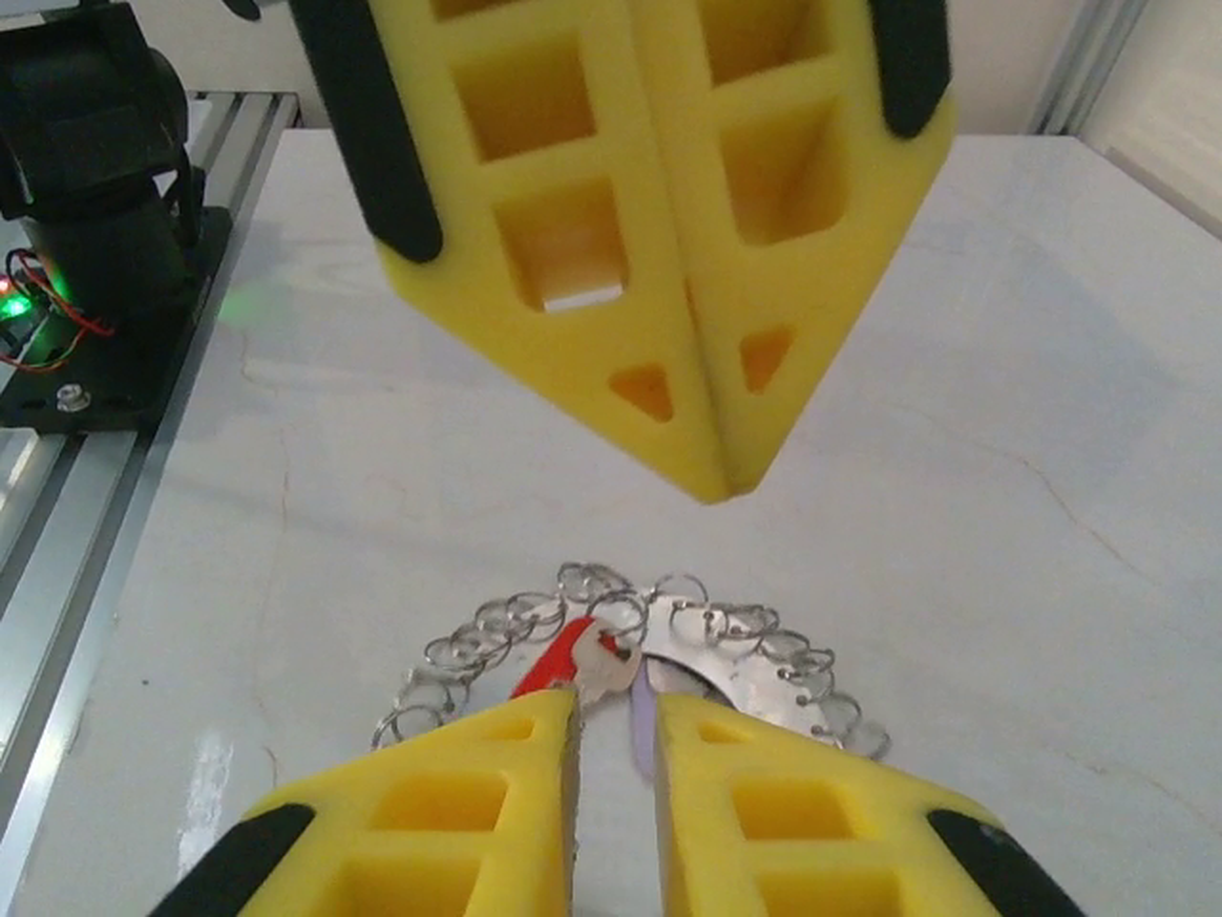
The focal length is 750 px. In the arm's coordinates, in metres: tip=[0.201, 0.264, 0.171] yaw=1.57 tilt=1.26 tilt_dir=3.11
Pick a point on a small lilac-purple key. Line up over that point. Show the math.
Small lilac-purple key: pixel (638, 738)
Where the gripper would land: below the image
Error right in the image ≈ 0.023 m
Error up in the image ≈ 0.073 m
Image right, in the arm's axes = (cos(yaw), sin(yaw)) = (cos(1.57), sin(1.57)) = (0.001, 1.000)
Image up, in the arm's axes = (-sin(yaw), cos(yaw)) = (-1.000, 0.001)
Move = error right × image right + error up × image up = 0.023 × (0.001, 1.000) + 0.073 × (-1.000, 0.001) = (-0.073, 0.023) m
Goal = tip + move = (0.201, 0.264) + (-0.073, 0.023) = (0.128, 0.287) m
Length of the move = √((-0.073)² + 0.023²) = 0.077 m
Lined up before the move (within 0.02 m)? 0.077 ≥ 0.02, so no
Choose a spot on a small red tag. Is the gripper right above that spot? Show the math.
Small red tag: pixel (550, 660)
Where the gripper would land: below the image
Error right in the image ≈ -0.009 m
Error up in the image ≈ 0.099 m
Image right, in the arm's axes = (cos(yaw), sin(yaw)) = (cos(1.57), sin(1.57)) = (0.001, 1.000)
Image up, in the arm's axes = (-sin(yaw), cos(yaw)) = (-1.000, 0.001)
Move = error right × image right + error up × image up = -0.009 × (0.001, 1.000) + 0.099 × (-1.000, 0.001) = (-0.099, -0.009) m
Goal = tip + move = (0.201, 0.264) + (-0.099, -0.009) = (0.102, 0.255) m
Length of the move = √((-0.099)² + (-0.009)²) = 0.099 m
Lined up (within 0.02 m)? 0.099 ≥ 0.02, so no
